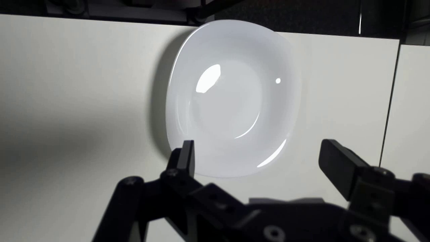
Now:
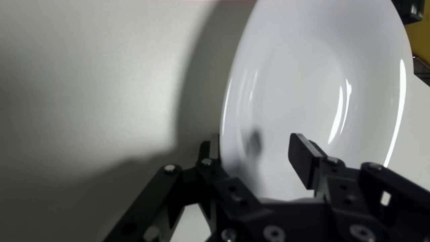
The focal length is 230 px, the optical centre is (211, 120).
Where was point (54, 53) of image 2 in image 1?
[102, 127]
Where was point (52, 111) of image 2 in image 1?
[109, 148]
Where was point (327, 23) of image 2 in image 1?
[232, 51]
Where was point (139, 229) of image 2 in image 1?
on the gripper
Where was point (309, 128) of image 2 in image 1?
[243, 108]
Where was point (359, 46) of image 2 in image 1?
[260, 53]
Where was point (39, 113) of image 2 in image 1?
[105, 151]
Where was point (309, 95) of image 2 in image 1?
[236, 91]
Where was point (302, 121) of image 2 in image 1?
[237, 106]
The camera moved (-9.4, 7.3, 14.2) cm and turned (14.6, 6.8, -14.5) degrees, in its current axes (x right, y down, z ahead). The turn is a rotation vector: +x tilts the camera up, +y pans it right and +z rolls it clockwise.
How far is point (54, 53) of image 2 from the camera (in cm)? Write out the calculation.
Match in image 1: (102, 127)
Lens distortion: small
With the camera's turn undone = (102, 127) rotated by (-14.6, -6.8, 14.5) degrees = (57, 155)
Disparity in y = 155 − 53 = 102 px
Pixels from centre = 155 − 120 = 35 px
Depth = (focal length × move down − pixels from centre × move ahead) / disparity = (230 × 7.3 − 35 × 14.2) / 102 = (1679 − 497) / 102 = 1182 / 102 = 11.6 cm
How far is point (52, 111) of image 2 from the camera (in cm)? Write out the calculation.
Match in image 1: (109, 148)
Lens distortion: small
With the camera's turn undone = (109, 148) rotated by (-14.6, -6.8, 14.5) degrees = (56, 180)
Disparity in y = 180 − 111 = 69 px
Pixels from centre = 180 − 120 = 60 px
Depth = (focal length × move down − pixels from centre × move ahead) / disparity = (230 × 7.3 − 60 × 14.2) / 69 = (1679 − 852) / 69 = 827 / 69 = 12.0 cm
